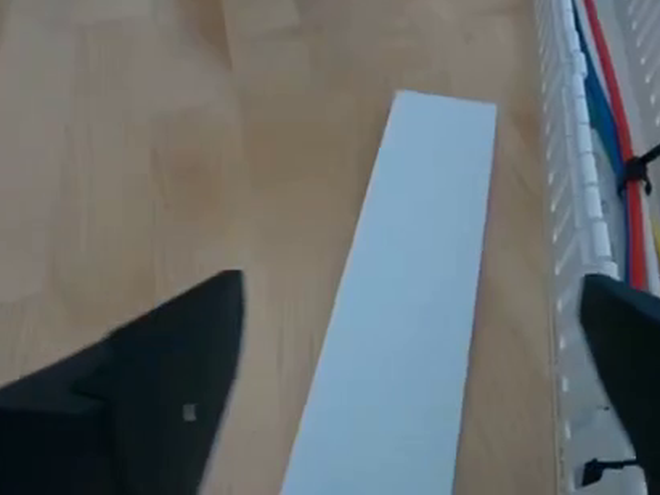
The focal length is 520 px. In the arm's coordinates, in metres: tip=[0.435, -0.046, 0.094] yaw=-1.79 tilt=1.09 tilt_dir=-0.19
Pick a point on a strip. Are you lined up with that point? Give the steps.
Strip: at (379, 425)
Where the gripper would land, going straight down: (399, 435)
Gap right in the picture ≈ -0.007 m
Gap up in the picture ≈ 0.004 m
Picture right, in the arm's axes = (cos(yaw), sin(yaw)) = (cos(-1.79), sin(-1.79)) = (-0.217, -0.976)
Picture up, in the arm's axes = (-sin(yaw), cos(yaw)) = (0.976, -0.217)
Move = gap right × picture right + gap up × picture up = -0.007 × (-0.217, -0.976) + 0.004 × (0.976, -0.217) = (0.005, 0.006) m
Target = tip + move = (0.435, -0.046) + (0.005, 0.006) = (0.440, -0.040) m
Distance to move = √(0.005² + 0.006²) = 0.008 m
Lined up (within 0.02 m)? 0.008 < 0.02, so yes
